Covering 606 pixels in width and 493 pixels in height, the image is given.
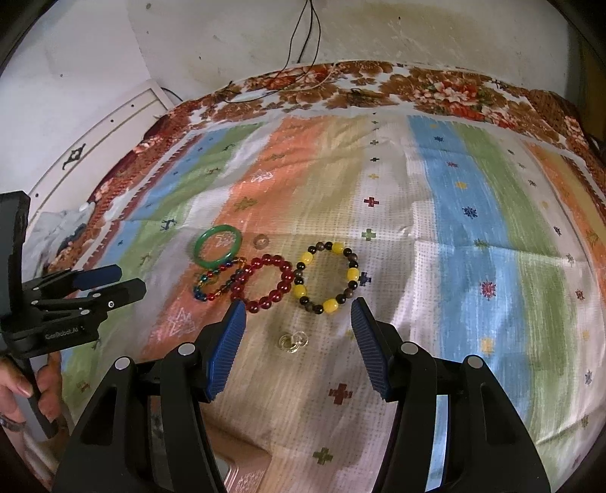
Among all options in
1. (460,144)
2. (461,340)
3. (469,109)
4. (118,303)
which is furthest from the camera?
(469,109)

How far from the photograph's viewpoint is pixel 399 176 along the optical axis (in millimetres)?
313

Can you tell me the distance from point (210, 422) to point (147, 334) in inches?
5.44

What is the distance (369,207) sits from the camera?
288mm

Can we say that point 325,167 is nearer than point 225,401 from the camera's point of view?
No

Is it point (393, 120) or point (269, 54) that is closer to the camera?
point (393, 120)

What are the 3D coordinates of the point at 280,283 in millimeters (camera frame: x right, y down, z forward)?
(-22, 37, 243)

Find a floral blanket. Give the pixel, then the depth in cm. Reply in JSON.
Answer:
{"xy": [341, 88], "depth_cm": 61.0}

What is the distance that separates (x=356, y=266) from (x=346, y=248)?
2.6 cm

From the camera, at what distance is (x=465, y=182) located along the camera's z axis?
0.929ft

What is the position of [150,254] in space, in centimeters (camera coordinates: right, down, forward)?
(-24.8, 1.0, 32.4)

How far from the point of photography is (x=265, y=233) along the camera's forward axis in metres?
0.302

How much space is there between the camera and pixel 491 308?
17.3 centimetres

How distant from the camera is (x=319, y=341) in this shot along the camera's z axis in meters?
0.201

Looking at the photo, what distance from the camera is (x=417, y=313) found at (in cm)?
19.4

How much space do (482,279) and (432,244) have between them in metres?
0.072

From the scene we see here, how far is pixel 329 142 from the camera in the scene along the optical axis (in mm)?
423

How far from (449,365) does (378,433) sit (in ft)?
0.400
